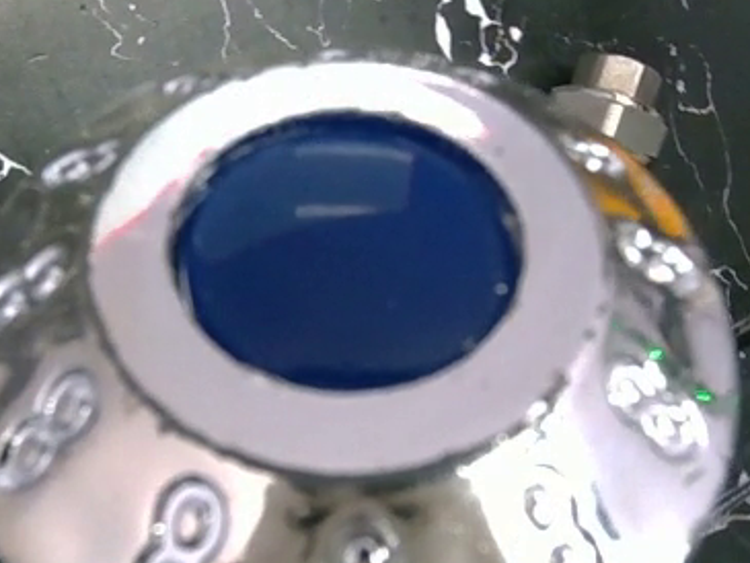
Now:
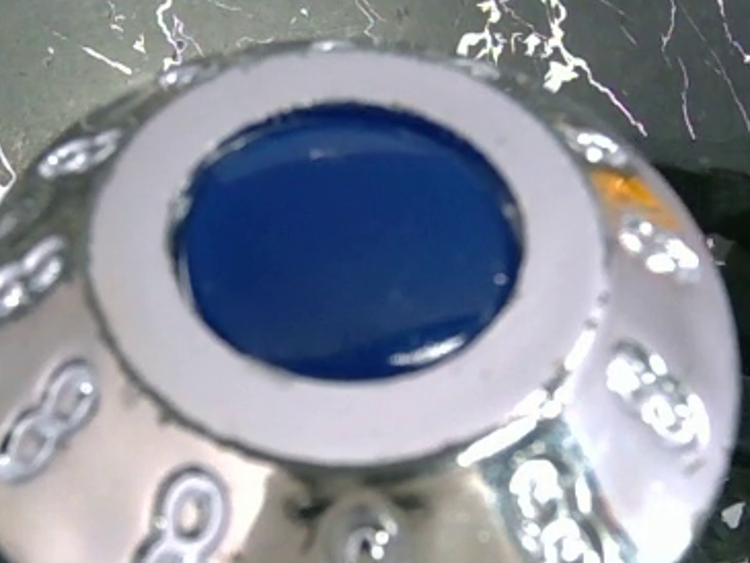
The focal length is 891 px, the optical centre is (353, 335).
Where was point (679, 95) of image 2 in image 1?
out of view
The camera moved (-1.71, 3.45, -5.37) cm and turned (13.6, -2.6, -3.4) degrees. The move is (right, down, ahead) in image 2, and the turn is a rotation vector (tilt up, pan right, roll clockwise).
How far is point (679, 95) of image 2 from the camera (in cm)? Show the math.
Same point in image 1: out of view, so can't triangulate
Estimated depth: about 37.5 cm
